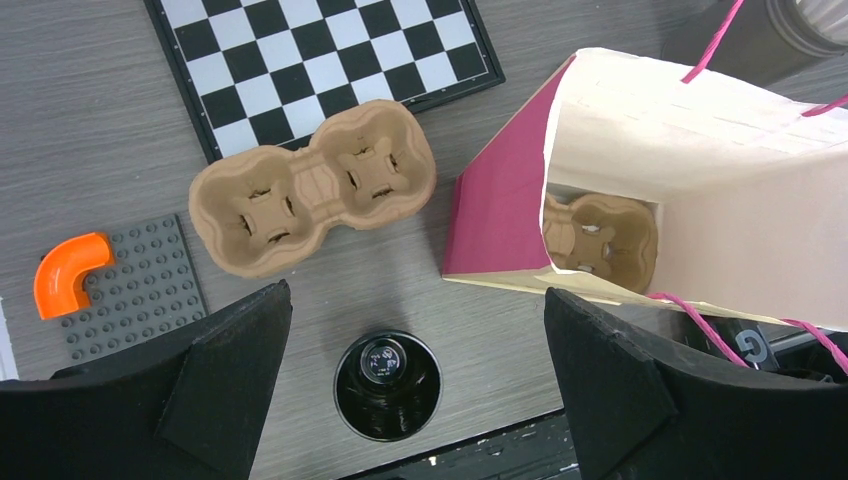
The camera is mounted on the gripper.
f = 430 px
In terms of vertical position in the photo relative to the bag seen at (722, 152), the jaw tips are further down.
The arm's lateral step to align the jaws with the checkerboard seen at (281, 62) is 14.1 centimeters left.
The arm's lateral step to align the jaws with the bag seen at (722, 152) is 20.6 centimeters right.
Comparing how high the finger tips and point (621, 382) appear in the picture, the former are higher.
